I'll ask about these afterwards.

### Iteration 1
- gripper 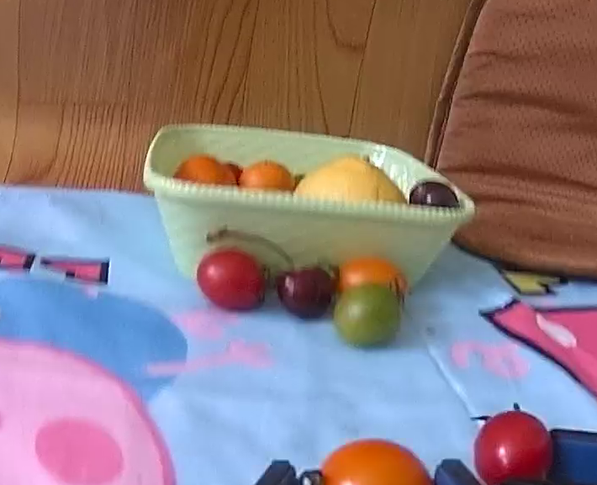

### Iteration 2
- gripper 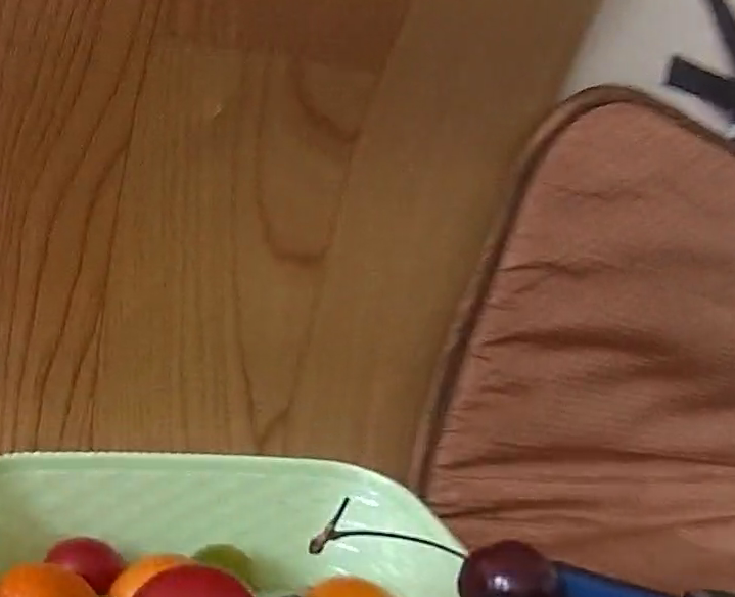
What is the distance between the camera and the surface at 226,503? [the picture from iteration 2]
approximately 26.3 cm
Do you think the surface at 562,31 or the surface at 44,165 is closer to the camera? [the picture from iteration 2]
the surface at 44,165
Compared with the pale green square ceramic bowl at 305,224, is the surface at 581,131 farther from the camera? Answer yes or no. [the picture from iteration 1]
yes
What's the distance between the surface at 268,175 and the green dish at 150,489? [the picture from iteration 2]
approximately 12.2 cm
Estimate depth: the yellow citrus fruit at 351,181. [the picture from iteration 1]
approximately 31.1 cm
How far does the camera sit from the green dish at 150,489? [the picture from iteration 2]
approximately 25.2 cm
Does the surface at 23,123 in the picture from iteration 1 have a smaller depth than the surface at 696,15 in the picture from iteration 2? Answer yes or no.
no
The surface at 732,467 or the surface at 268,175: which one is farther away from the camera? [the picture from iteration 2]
the surface at 732,467
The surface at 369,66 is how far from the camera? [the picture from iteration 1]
approximately 47.4 cm
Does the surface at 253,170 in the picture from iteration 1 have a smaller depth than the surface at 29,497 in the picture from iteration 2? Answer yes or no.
no
